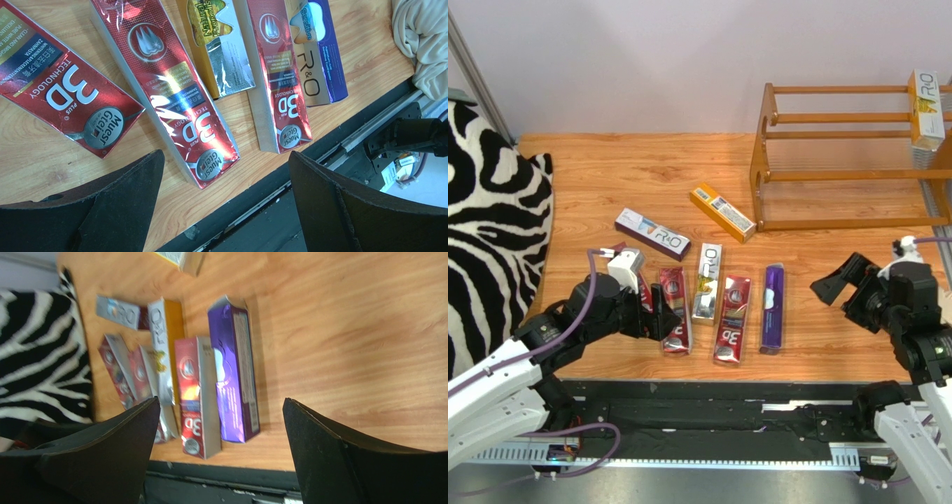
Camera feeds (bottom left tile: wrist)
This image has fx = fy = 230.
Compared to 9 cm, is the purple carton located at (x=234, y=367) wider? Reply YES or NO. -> NO
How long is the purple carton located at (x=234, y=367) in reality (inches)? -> 7.7
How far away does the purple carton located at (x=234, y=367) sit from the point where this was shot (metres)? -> 0.299
